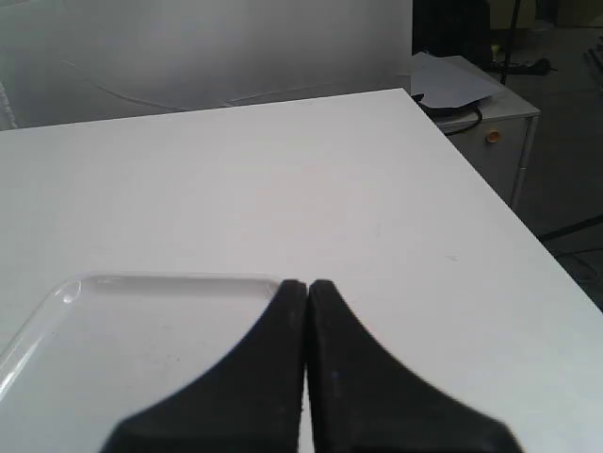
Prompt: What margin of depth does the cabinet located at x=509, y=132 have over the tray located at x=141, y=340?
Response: approximately 649 mm

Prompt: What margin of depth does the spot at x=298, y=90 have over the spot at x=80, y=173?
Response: approximately 229 mm

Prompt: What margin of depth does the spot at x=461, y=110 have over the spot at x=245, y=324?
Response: approximately 611 mm

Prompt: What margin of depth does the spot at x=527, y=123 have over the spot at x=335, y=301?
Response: approximately 882 mm

